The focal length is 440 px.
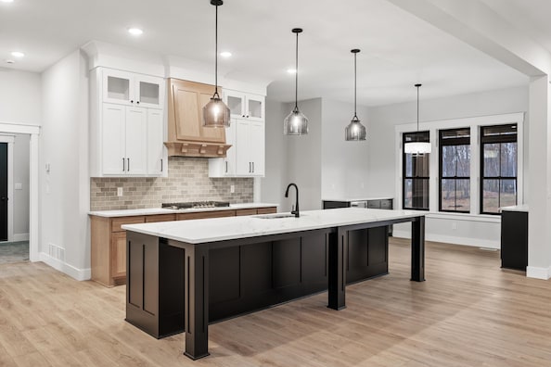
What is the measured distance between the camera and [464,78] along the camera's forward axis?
6.92 metres

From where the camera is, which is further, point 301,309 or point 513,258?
point 513,258

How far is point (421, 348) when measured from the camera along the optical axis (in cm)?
325

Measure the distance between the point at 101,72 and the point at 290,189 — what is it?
4.74 m

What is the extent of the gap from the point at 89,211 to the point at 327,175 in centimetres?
471

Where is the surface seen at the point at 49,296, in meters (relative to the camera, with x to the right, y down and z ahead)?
(-2.40, 1.20, 4.62)

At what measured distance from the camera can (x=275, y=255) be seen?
4.19 metres

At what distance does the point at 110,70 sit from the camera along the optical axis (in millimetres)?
5293

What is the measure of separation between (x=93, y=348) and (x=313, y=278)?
7.51ft

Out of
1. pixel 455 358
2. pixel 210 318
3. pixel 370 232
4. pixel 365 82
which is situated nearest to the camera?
pixel 455 358

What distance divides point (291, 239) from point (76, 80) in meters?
3.39

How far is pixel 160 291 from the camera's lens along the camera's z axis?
3.41m

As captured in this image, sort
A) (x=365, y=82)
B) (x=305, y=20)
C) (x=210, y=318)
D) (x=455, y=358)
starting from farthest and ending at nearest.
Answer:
(x=365, y=82) → (x=305, y=20) → (x=210, y=318) → (x=455, y=358)

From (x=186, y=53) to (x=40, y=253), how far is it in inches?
148

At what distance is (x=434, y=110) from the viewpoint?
863cm

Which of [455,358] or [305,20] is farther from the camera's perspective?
[305,20]

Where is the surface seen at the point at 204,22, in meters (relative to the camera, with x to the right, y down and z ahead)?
(-0.72, -1.64, 4.46)

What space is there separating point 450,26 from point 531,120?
268 cm

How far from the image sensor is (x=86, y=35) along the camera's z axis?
192 inches

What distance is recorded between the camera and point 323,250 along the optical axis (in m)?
4.78

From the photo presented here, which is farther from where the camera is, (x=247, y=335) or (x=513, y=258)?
(x=513, y=258)

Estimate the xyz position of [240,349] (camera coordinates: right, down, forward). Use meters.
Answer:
(-0.25, 1.22, 3.21)

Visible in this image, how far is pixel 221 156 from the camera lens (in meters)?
6.45
